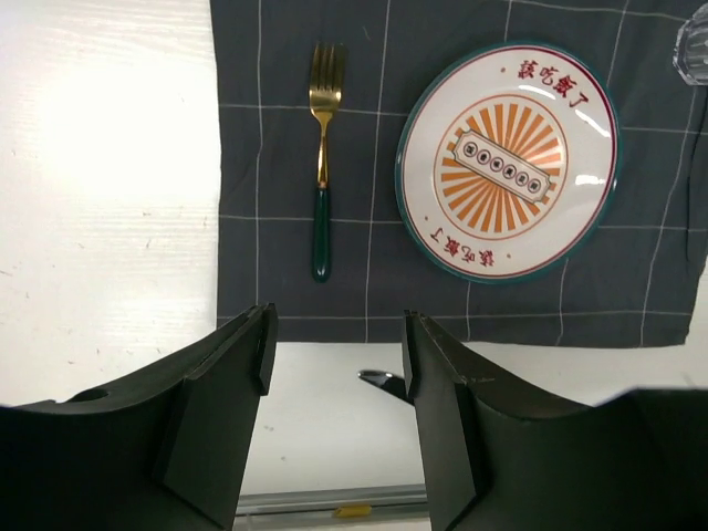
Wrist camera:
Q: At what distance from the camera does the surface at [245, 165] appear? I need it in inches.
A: Around 14 in.
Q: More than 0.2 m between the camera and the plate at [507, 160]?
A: Yes.
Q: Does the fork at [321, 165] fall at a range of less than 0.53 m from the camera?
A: Yes.
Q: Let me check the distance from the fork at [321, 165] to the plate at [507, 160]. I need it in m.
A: Around 0.16 m.
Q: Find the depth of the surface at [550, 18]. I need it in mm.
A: Around 341 mm.
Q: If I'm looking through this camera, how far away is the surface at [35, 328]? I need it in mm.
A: Around 369 mm.
